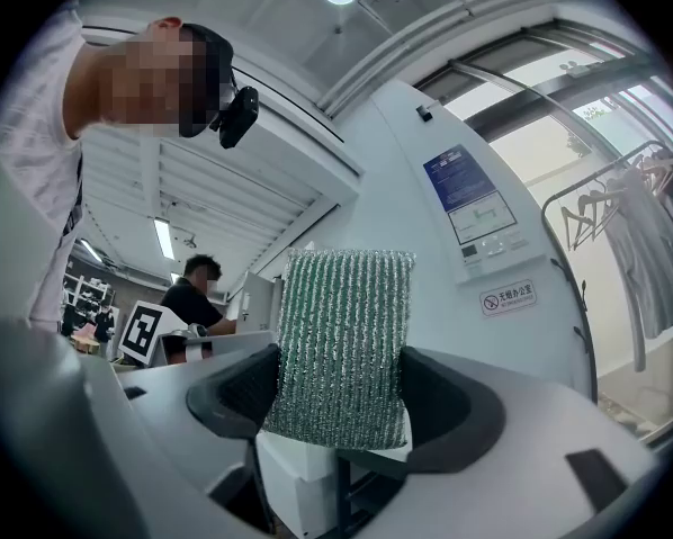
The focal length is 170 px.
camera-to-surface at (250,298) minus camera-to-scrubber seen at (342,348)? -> 0.90m, approximately.
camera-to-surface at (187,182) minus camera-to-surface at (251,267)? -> -1.67m, approximately.
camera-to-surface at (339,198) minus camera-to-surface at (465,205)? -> 0.82m, approximately.
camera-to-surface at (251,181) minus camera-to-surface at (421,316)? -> 0.80m, approximately.
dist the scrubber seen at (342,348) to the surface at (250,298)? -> Somewhere around 1.06m.
